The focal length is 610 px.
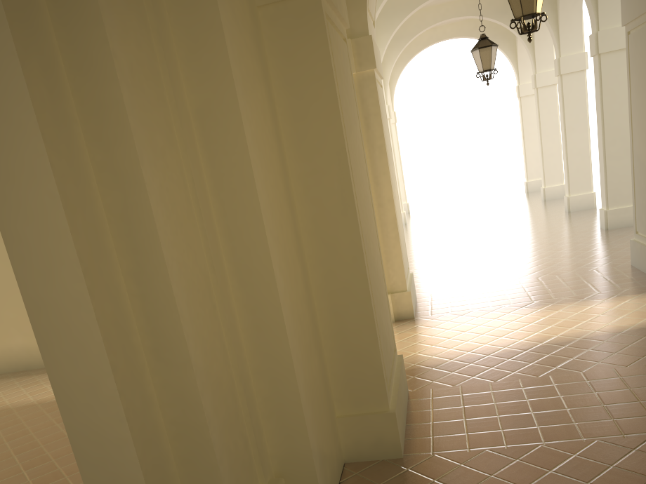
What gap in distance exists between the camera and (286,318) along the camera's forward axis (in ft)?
13.0

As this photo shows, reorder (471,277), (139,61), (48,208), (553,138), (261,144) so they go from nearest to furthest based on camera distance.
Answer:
(48,208), (139,61), (261,144), (471,277), (553,138)

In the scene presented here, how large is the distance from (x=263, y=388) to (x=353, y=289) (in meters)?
1.21

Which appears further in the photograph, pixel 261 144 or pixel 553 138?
pixel 553 138

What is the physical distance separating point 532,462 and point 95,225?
3.53 m

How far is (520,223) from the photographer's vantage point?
56.0ft

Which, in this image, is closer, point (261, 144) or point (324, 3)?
point (261, 144)

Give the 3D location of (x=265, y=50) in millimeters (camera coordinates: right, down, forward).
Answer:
(-409, -1342, 4690)

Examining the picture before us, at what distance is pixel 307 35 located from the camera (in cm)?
464

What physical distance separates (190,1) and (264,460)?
2.82m

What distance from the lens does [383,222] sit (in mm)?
9251

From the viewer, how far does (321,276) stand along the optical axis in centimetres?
487

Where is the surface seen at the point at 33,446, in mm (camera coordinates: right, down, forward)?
(-3340, 2332, 6785)

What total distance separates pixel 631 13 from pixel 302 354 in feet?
25.5

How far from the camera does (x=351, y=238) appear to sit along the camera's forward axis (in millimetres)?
4792

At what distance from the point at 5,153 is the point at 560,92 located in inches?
655

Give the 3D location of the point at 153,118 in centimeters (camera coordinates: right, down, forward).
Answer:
(-89, -64, 338)

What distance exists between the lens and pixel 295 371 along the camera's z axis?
398 cm

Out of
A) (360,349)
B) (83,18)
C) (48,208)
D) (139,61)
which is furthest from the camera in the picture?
(360,349)

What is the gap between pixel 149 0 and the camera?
357 centimetres

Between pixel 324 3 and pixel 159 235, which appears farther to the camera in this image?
pixel 324 3

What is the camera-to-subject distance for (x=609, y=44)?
1321 centimetres

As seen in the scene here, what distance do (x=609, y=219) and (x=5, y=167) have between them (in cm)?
1320
